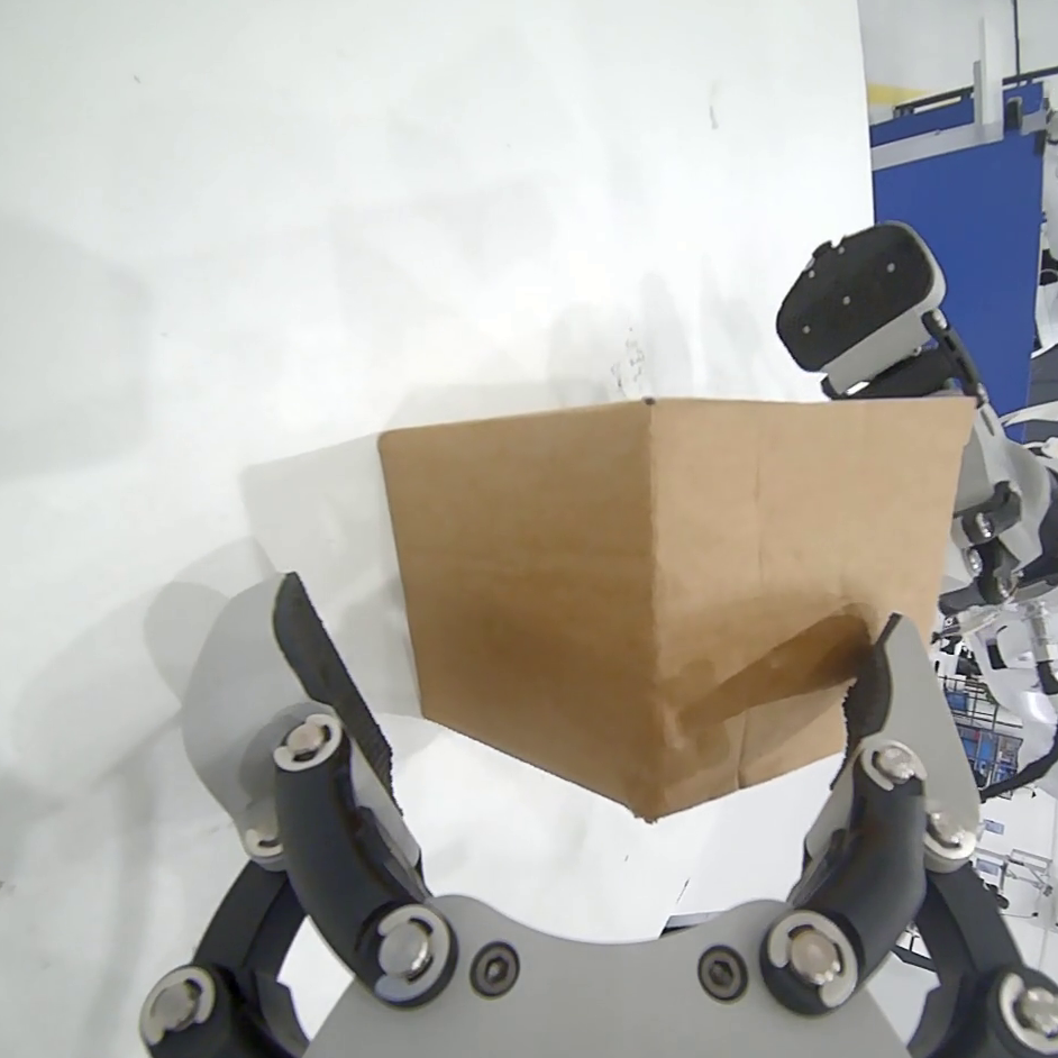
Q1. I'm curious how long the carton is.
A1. 13.7cm

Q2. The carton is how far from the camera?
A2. 9.2cm

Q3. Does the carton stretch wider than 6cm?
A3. yes

